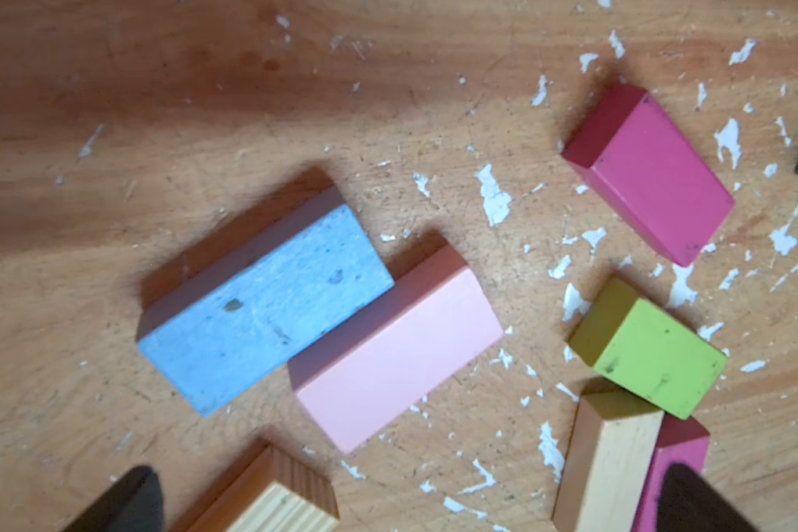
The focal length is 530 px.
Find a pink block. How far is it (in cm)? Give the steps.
Location: (418, 335)
Edges: (310, 414), (481, 286)
Span in the image = sqrt((481 - 310)^2 + (414 - 286)^2) = 214 px
Real span: about 5.9 cm
Distance = focal length * real span / span in the image = 530 * 5.9 / 214 = 14.6 cm
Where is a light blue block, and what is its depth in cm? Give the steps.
Location: (261, 305)
Edges: (162, 373), (366, 236)
Span in the image = sqrt((366 - 162)^2 + (373 - 236)^2) = 246 px
Real span: about 5.9 cm
Distance = focal length * real span / span in the image = 530 * 5.9 / 246 = 12.7 cm
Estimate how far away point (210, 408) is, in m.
0.137
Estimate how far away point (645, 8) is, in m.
0.162
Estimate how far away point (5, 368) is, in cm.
12.8
